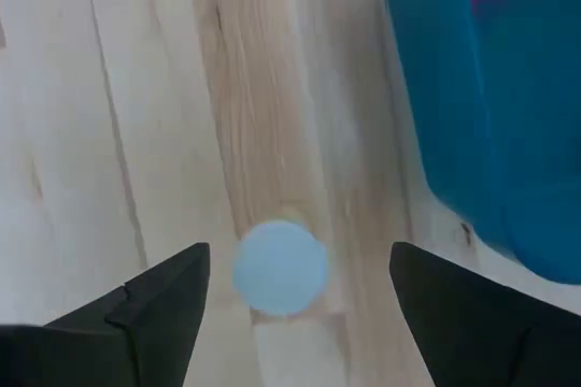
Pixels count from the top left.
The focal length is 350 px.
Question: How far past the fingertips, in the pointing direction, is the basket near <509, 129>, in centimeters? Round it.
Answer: Around 5cm forward.

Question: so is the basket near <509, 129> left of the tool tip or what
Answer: No.

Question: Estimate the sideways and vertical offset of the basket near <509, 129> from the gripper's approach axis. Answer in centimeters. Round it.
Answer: Move the gripper 9cm right and 3cm up.

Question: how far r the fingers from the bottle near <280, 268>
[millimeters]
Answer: It's 15mm.

